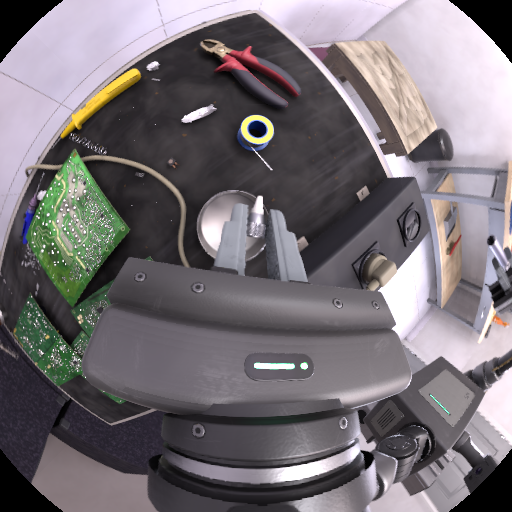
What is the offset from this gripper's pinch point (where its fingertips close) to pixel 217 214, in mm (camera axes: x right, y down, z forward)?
(-45, -19, 70)

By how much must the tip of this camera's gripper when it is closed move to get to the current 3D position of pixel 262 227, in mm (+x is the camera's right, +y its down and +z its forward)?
(5, 9, -6)

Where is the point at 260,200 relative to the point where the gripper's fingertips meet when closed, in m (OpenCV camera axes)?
(0.003, -0.013, -0.003)

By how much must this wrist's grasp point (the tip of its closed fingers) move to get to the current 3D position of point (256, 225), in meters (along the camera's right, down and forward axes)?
(0.000, 0.008, -0.008)

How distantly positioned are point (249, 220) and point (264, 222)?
0.01 m

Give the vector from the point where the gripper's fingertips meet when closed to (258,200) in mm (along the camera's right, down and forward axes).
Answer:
(2, -13, -4)

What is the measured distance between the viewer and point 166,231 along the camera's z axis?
0.701 ft

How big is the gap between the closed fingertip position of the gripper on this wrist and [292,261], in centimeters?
6.3

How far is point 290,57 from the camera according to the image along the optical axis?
0.565 ft

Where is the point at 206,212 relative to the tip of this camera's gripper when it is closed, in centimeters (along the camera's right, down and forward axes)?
(-5.8, -2.1, 6.7)

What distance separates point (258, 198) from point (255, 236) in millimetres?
31

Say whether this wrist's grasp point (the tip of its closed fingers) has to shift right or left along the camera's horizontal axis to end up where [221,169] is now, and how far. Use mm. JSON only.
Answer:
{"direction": "left", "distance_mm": 41}

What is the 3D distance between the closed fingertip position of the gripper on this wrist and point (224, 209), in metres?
0.08

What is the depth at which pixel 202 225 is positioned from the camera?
22.0 centimetres

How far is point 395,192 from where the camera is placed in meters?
0.20

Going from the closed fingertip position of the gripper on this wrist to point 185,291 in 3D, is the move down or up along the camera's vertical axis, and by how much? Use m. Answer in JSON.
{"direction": "down", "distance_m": 0.041}

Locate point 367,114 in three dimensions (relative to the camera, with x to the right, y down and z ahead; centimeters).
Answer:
(78.0, -99.0, 93.4)

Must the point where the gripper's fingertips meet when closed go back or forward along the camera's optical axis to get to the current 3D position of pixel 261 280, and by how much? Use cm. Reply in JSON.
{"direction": "back", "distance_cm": 8.2}

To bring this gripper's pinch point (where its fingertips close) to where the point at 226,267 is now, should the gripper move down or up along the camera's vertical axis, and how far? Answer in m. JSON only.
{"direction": "down", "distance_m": 0.035}
